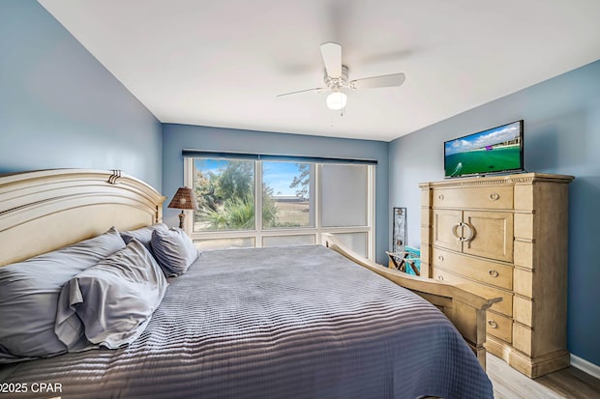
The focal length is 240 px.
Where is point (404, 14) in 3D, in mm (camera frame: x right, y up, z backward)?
(600, 1067, -1370)

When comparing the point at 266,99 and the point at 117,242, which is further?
the point at 266,99

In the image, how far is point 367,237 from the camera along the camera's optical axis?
4341 millimetres

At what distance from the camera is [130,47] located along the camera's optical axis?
5.57 feet

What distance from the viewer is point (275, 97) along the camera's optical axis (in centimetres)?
247

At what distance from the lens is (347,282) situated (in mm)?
1550

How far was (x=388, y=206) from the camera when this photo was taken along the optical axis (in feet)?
14.2

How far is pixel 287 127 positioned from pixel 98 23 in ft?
7.51

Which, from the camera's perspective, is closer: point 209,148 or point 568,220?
point 568,220

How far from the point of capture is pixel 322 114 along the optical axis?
2.98 metres

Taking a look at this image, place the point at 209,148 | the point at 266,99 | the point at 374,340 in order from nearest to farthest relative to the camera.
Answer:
the point at 374,340 < the point at 266,99 < the point at 209,148

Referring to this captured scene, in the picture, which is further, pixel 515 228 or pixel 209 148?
pixel 209 148

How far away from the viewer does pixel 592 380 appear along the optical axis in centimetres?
175

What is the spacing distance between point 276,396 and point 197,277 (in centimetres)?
107

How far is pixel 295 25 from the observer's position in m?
1.47

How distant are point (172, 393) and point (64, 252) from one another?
94cm

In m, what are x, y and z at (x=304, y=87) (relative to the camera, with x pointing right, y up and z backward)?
(0.04, 1.07, -2.28)

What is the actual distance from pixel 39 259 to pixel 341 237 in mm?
3757

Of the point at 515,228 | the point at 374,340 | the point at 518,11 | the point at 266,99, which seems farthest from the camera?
the point at 266,99

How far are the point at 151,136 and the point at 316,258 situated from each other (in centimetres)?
253

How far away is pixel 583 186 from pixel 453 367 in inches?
77.4

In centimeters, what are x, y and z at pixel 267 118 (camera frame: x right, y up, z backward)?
(-42, 106, -312)

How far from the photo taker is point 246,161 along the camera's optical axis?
3.76 meters
